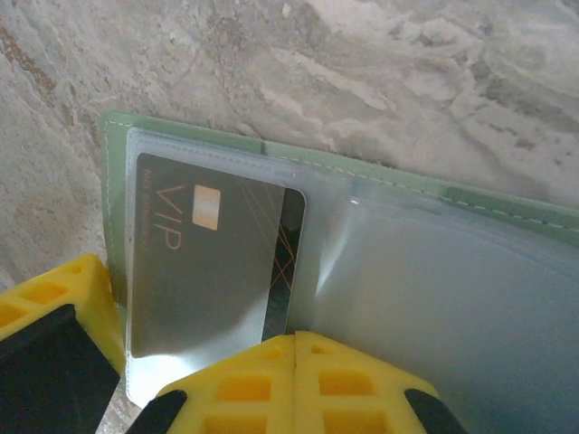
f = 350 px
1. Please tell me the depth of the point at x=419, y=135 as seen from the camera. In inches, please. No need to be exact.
3
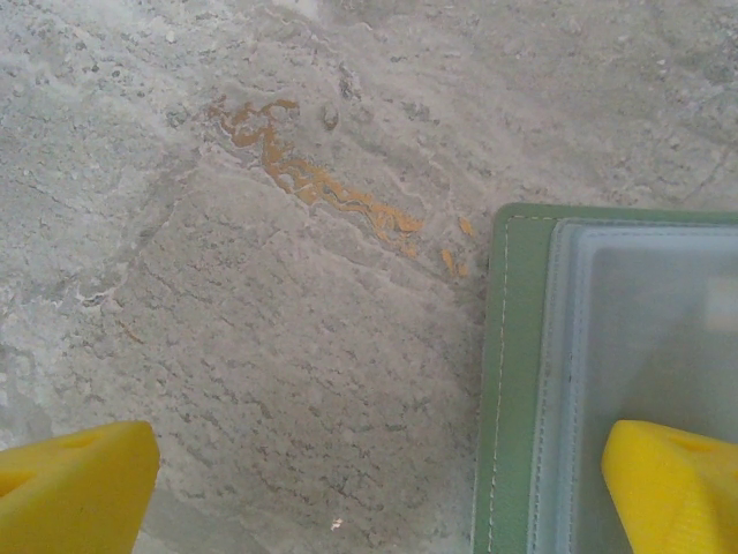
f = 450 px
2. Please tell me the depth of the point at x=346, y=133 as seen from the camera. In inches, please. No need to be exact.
5
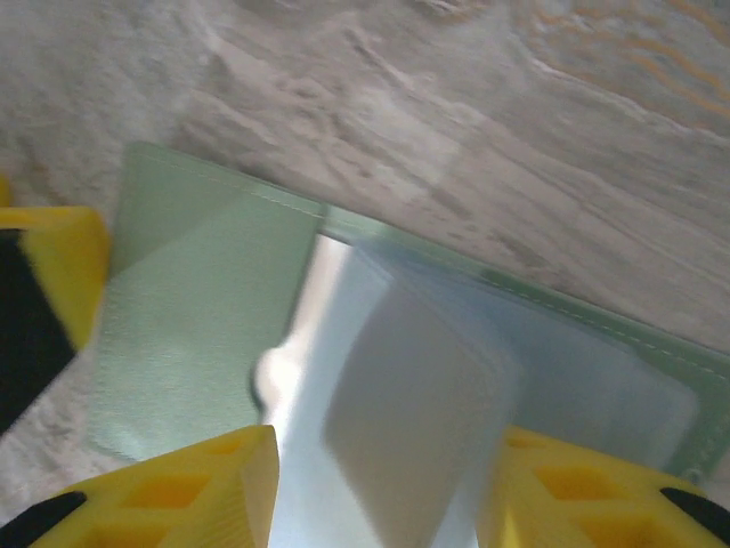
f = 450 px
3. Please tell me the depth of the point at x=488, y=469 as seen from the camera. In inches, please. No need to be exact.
3
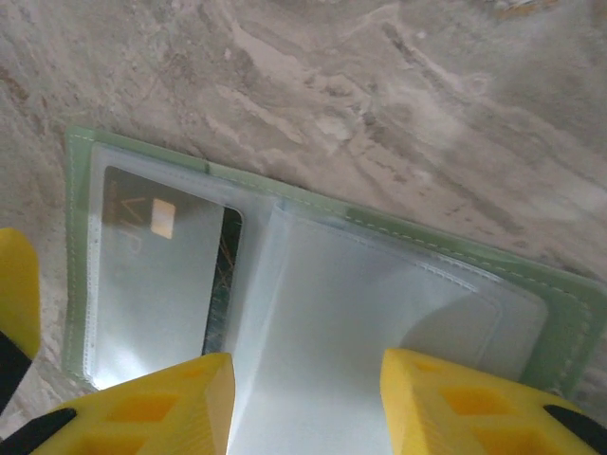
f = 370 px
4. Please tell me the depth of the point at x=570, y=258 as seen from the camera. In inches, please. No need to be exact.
3
